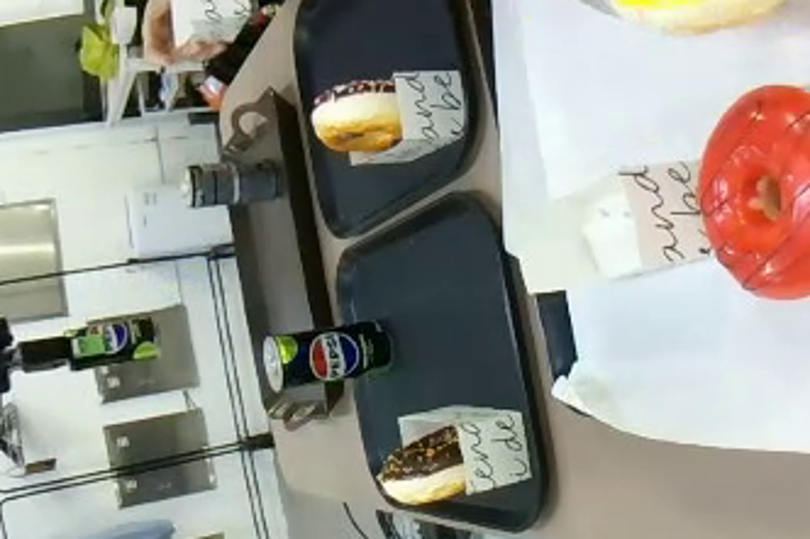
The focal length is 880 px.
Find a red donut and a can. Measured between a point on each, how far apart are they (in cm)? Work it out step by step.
Red donut: pixel (772, 186), depth ≈ 36.4 cm
Can: pixel (342, 352), depth ≈ 82.4 cm
Offset in the image plane ≈ 25.5 cm
Depth offset = 82.4 - 36.4 = 46.0 cm
Straight-line distance = sqrt(offset in the image plane^2 + depth offset^2) = sqrt(25.5^2 + 46.0^2) = 52.6 cm
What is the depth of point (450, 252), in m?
0.706
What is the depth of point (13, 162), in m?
3.290
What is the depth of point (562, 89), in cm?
50.0
